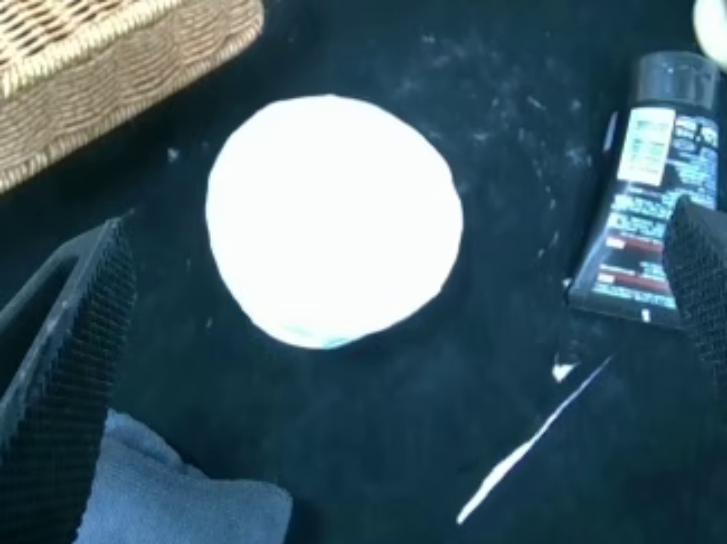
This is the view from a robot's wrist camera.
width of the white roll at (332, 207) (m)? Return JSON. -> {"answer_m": 0.105}
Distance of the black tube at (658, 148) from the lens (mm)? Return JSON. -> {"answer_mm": 335}
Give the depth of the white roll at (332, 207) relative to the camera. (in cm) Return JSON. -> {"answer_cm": 29.0}
